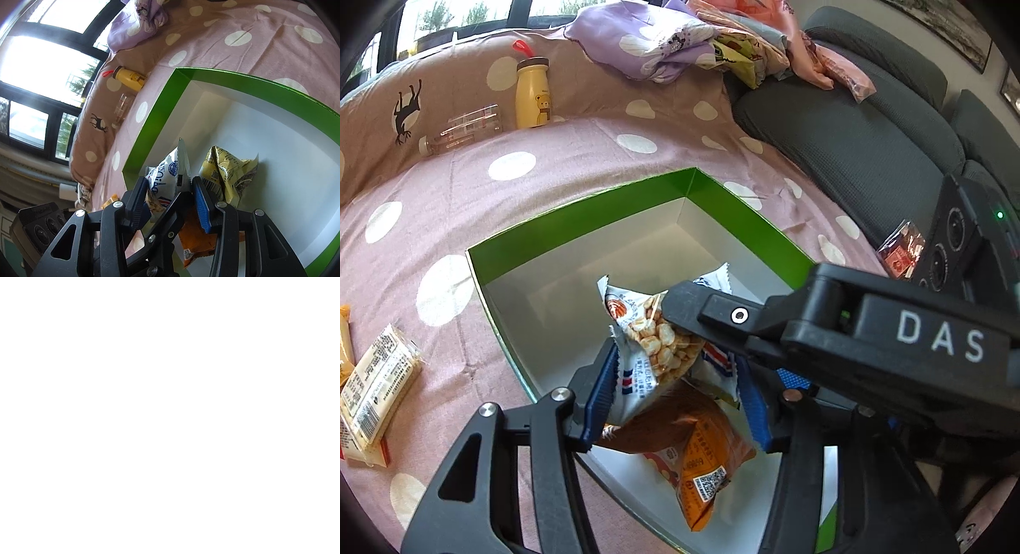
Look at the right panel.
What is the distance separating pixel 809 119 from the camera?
0.532 meters

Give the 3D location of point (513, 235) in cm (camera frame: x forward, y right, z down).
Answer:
(13.3, -10.1, -2.6)

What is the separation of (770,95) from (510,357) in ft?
2.635

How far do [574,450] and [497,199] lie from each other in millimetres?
272

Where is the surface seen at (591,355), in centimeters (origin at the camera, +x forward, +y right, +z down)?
(17.0, -6.3, 5.3)

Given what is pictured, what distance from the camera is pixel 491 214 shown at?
0.692 feet

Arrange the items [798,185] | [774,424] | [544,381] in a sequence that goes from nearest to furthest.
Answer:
[774,424] → [544,381] → [798,185]

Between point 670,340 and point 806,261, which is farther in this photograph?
point 806,261

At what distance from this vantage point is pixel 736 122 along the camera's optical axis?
0.628m

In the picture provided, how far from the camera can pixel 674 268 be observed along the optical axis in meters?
0.241

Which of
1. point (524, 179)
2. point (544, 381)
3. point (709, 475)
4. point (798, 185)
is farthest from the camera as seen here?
point (798, 185)

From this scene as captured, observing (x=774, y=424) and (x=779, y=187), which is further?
(x=779, y=187)

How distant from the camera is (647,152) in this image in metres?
0.366

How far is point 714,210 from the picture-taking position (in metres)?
0.235

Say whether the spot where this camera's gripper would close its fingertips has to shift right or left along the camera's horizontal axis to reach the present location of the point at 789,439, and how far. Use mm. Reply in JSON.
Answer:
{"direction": "right", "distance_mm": 31}

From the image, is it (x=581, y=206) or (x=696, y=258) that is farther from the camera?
(x=696, y=258)

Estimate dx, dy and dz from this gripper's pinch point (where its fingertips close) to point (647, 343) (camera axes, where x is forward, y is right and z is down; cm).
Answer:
(-3.2, -1.3, -1.0)

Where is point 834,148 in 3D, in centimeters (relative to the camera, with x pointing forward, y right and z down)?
(51.3, 38.5, -32.6)

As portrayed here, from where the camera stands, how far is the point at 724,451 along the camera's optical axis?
10.1 centimetres

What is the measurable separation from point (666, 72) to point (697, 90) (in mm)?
142

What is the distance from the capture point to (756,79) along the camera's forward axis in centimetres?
56.3

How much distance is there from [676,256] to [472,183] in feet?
0.888

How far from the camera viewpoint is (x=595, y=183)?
0.281m

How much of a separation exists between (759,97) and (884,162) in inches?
15.30

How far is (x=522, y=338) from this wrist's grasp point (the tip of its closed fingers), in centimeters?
11.6

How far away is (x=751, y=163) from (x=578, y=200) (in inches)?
17.01

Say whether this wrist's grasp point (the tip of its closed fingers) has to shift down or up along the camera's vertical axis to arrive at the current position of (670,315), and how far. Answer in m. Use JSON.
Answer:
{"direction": "up", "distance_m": 0.022}
